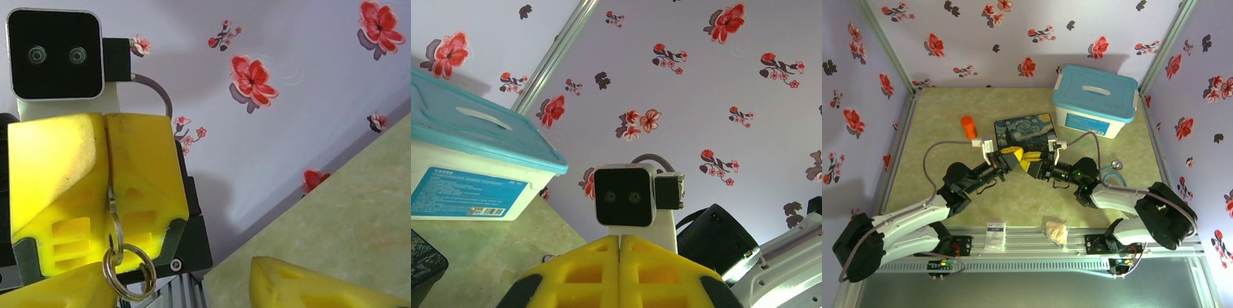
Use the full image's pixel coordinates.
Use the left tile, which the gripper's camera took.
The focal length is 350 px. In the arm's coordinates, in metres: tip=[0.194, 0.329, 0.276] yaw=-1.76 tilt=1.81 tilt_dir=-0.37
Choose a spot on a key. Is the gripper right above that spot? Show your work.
Key: pixel (113, 224)
Spot straight below the gripper: (182, 275)
Offset right in the picture ~ -0.006 m
Offset up in the picture ~ -0.001 m
Picture right, in the arm's axes = (cos(yaw), sin(yaw)) = (cos(-1.76), sin(-1.76)) = (-0.188, -0.982)
Picture up, in the arm's axes = (-sin(yaw), cos(yaw)) = (0.982, -0.188)
Move = offset right * picture right + offset up * picture up = -0.006 * (-0.188, -0.982) + (-0.001) * (0.982, -0.188) = (0.000, 0.006) m
New position = tip + move = (0.194, 0.329) + (0.000, 0.006) = (0.194, 0.335) m
Distance to move = sqrt(0.000**2 + 0.006**2) = 0.006 m
Lined up (within 0.02 m)? 0.006 < 0.02, so yes
